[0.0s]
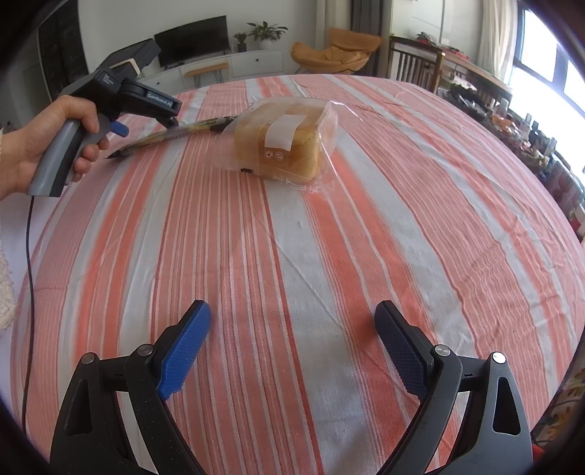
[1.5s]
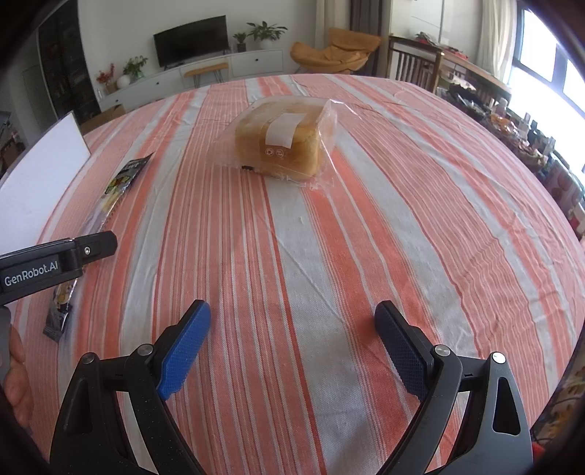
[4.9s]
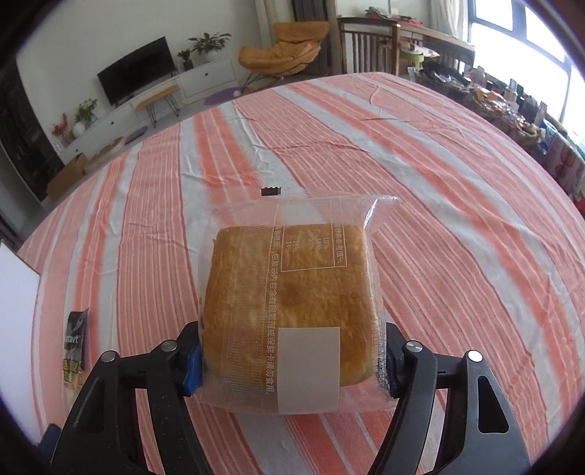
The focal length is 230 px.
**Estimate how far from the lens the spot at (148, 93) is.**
The spot at (148, 93) has a depth from the camera of 1640 millimeters.

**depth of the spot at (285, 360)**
The z-distance from the camera to the spot at (285, 360) is 71 millimeters.

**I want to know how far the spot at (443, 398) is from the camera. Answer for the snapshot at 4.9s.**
The distance between the lens and the spot at (443, 398) is 83 millimeters.

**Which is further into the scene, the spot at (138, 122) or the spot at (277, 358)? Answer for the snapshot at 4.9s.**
Of the spot at (138, 122) and the spot at (277, 358), the one sitting further away is the spot at (138, 122).

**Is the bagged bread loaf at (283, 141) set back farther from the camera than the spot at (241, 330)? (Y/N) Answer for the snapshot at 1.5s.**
Y

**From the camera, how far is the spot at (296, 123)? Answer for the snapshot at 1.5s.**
Along the camera's viewing axis, the spot at (296, 123) is 146 millimeters out.

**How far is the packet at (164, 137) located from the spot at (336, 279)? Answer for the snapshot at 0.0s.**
In the real scene, the packet at (164, 137) and the spot at (336, 279) are separated by 274 millimeters, point to point.

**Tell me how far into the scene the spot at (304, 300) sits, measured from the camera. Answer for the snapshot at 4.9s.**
In camera coordinates, the spot at (304, 300) has a depth of 81 millimeters.

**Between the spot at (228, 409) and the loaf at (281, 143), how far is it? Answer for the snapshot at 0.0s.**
The vector from the loaf at (281, 143) to the spot at (228, 409) has a length of 163 millimeters.

